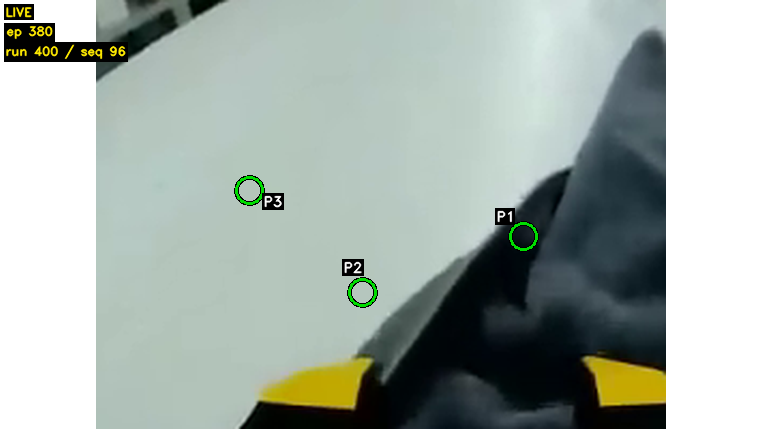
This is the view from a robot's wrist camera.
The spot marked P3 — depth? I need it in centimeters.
36.2 cm
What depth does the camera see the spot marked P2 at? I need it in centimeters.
25.5 cm
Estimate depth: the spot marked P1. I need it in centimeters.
21.3 cm
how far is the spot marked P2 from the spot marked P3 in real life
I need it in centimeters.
15.8 cm
